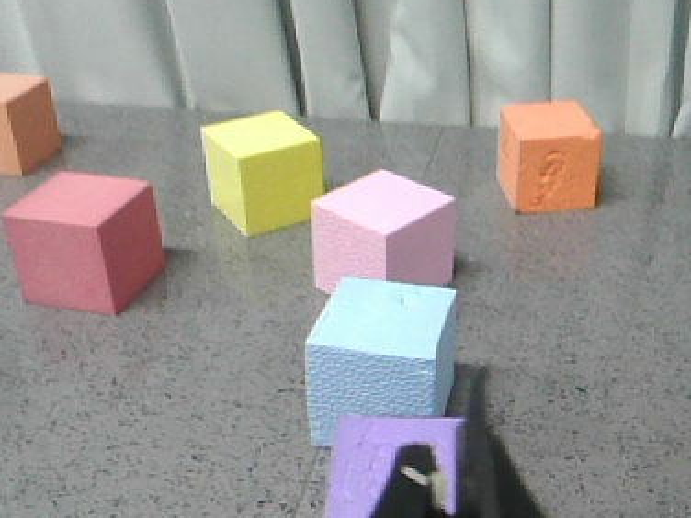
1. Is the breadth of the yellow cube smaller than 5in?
yes
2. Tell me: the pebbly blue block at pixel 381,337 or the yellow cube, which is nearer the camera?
It looks like the pebbly blue block is nearer.
